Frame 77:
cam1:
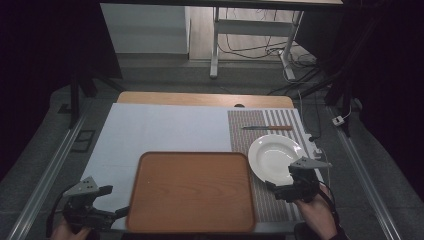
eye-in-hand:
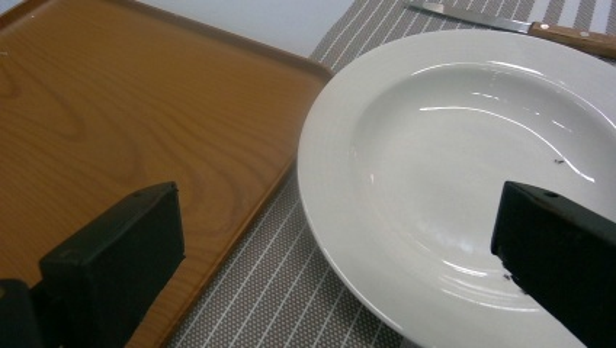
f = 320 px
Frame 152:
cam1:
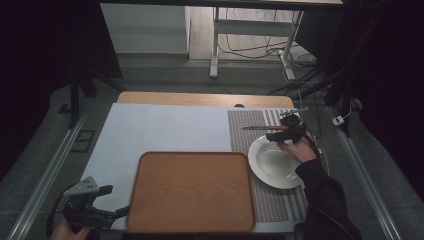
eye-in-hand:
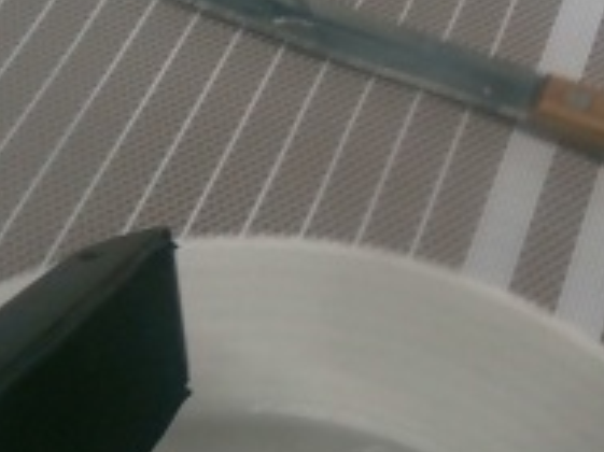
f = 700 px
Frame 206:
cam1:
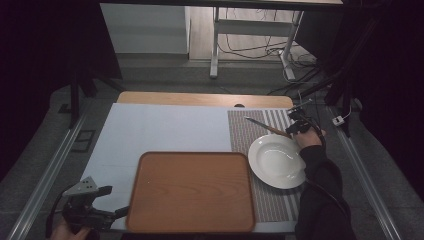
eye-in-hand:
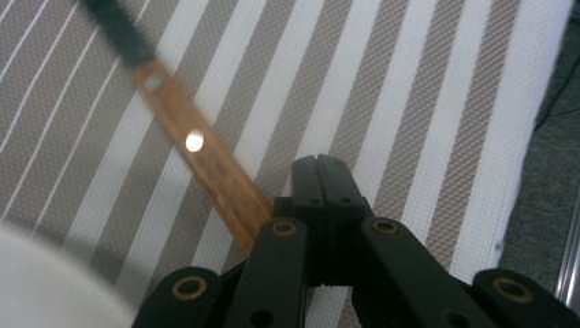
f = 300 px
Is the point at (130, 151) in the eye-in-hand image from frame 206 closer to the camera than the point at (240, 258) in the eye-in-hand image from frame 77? yes
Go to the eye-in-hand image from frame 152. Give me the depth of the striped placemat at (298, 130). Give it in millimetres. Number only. 174
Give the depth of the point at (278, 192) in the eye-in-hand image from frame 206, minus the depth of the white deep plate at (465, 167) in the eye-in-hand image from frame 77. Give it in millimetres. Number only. -87
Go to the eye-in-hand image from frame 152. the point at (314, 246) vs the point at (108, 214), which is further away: point at (108, 214)
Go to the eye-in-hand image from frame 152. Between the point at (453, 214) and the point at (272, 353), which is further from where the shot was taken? point at (453, 214)
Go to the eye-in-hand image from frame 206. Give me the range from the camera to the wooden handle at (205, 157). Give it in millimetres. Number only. 109
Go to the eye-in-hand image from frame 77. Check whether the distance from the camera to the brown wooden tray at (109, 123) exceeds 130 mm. yes
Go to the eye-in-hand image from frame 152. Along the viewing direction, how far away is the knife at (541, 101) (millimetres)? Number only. 155
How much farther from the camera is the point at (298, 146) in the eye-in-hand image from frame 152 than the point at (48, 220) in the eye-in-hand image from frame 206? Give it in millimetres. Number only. 64
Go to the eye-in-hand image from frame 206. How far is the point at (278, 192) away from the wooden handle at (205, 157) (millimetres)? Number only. 30
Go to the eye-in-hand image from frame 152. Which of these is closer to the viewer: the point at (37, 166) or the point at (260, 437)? point at (260, 437)
